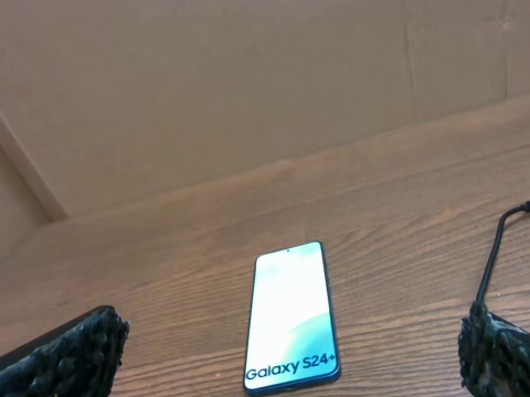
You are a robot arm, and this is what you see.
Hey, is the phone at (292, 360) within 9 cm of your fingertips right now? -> No
